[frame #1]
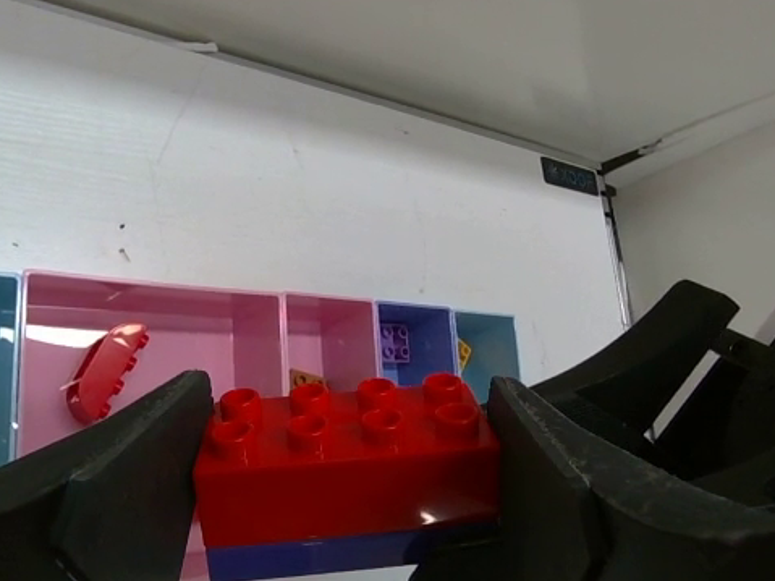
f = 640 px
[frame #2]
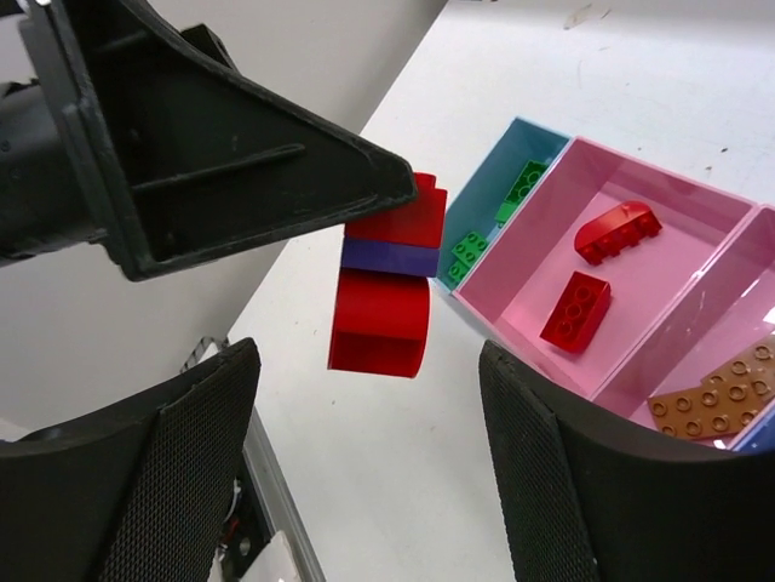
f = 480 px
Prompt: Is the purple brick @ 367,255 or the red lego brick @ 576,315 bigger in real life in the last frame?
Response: The red lego brick

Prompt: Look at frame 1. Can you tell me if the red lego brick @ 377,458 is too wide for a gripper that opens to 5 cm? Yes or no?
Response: No

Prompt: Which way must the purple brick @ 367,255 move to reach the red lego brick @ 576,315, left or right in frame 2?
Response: Right

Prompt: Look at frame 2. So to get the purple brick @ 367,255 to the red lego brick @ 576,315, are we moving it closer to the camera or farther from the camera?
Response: Farther

